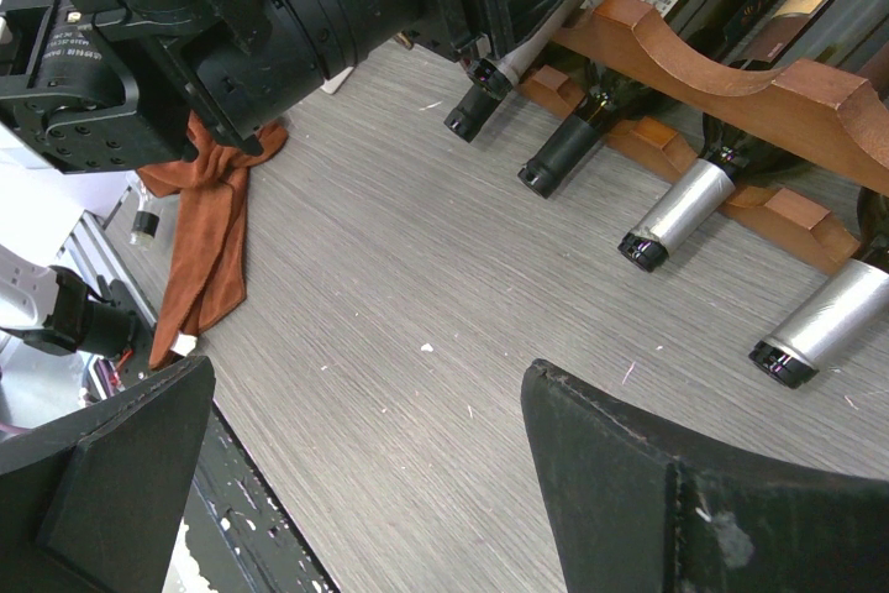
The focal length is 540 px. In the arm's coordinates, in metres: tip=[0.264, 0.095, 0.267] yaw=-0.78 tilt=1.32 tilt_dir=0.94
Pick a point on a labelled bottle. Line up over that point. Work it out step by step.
Labelled bottle: pixel (858, 295)
Going straight down, the gripper lands at: (571, 462)
Gap right in the image ≈ 0.158 m
Gap up in the image ≈ 0.062 m
Image right, in the arm's axes = (cos(yaw), sin(yaw)) = (cos(-0.78), sin(-0.78)) = (0.711, -0.703)
Image up, in the arm's axes = (-sin(yaw), cos(yaw)) = (0.703, 0.711)
Move = gap right × image right + gap up × image up = 0.158 × (0.711, -0.703) + 0.062 × (0.703, 0.711) = (0.156, -0.067) m
New position = tip + move = (0.264, 0.095) + (0.156, -0.067) = (0.420, 0.028) m
Length of the move = √(0.156² + (-0.067)²) = 0.170 m
Lined up before moving (within 0.02 m)? 0.170 ≥ 0.02, so no
